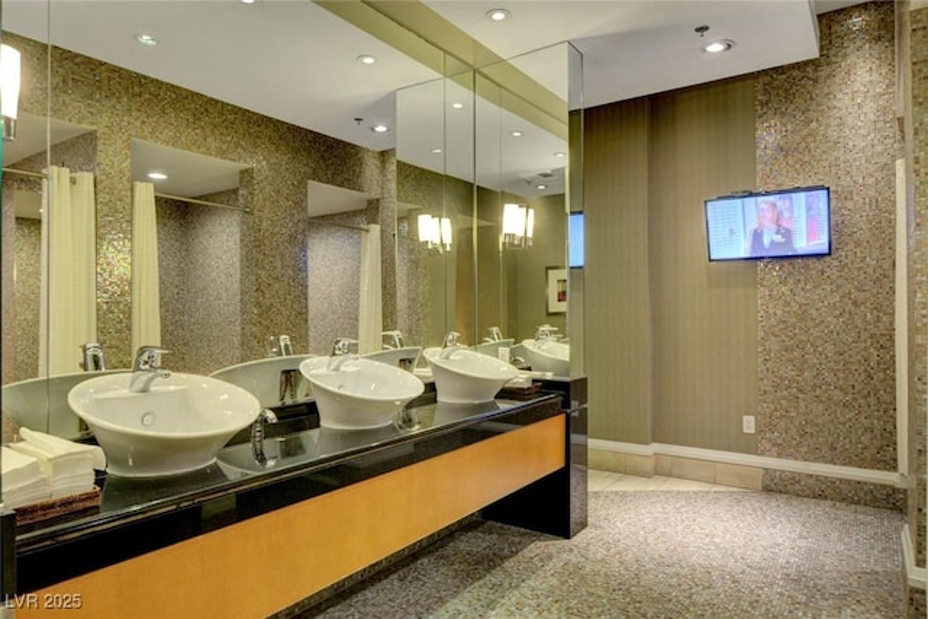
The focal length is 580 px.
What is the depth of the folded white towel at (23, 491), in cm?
125.1
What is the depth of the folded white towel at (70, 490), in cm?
132.2
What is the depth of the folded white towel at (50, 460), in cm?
133.4
